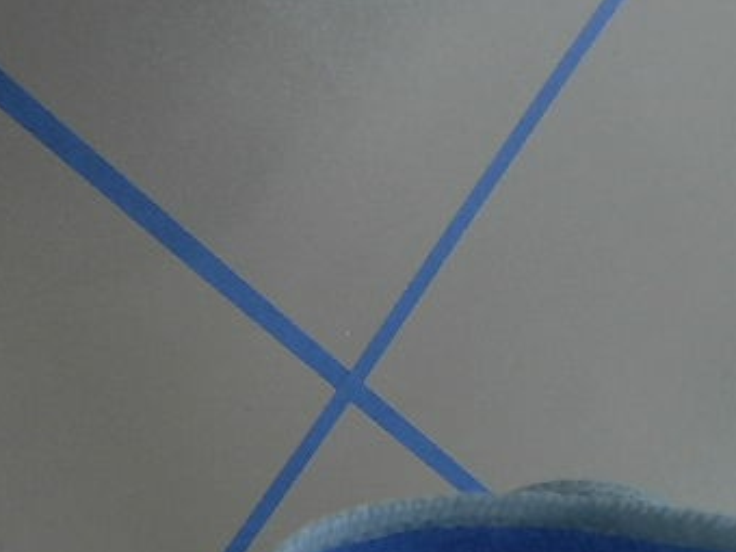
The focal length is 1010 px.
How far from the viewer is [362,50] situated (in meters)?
0.42

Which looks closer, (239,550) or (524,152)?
(239,550)

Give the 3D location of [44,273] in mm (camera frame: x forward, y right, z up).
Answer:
(355, -116, 1)

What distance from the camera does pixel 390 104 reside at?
1.416ft

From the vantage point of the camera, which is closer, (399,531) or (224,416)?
(399,531)

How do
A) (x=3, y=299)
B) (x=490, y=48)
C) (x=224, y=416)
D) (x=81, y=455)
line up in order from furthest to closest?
(x=490, y=48), (x=224, y=416), (x=81, y=455), (x=3, y=299)

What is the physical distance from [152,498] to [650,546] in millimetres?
268

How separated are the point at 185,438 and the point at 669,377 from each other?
0.31 m

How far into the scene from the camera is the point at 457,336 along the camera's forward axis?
0.49 meters

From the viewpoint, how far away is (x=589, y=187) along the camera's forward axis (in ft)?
1.70

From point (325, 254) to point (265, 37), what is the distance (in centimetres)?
9.5

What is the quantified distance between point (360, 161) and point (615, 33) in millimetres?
162

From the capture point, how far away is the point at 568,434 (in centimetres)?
55.3

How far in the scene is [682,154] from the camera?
557 mm

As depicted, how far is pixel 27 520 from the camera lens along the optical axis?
37.2cm

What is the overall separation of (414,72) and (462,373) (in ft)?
0.49

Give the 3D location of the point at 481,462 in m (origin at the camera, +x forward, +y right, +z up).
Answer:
(0.517, 0.057, -0.095)

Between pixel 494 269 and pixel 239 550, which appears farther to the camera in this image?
pixel 494 269

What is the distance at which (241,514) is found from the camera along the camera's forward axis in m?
0.43

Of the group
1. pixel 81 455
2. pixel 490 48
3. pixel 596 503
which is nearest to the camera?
pixel 596 503

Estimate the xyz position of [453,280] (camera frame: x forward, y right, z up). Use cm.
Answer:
(47.7, 4.0, -0.2)

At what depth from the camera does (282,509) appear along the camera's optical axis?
446mm

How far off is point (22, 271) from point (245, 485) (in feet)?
0.46
